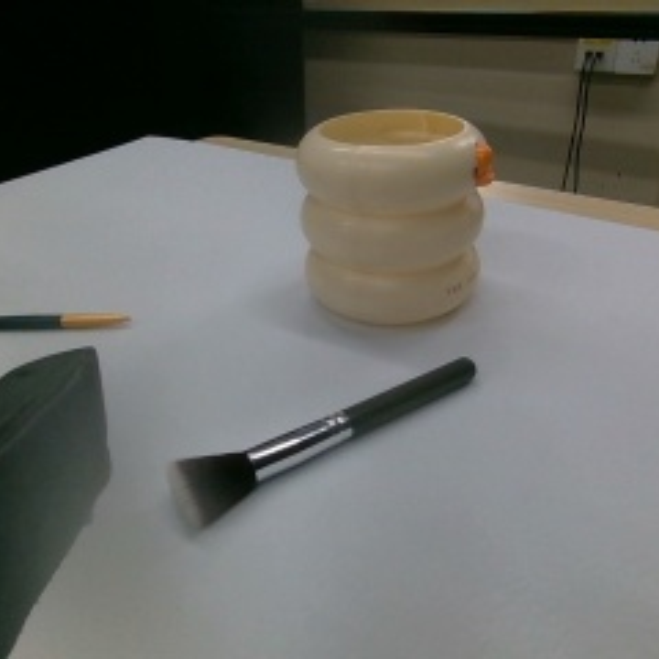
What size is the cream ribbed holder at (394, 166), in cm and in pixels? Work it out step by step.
Physical size ≈ 9.5 cm
Edge pixels: (303, 216), (481, 216)
Apparent size = 481 - 303 = 178 px
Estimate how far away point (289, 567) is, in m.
0.205
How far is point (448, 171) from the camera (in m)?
0.289
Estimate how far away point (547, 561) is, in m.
0.201
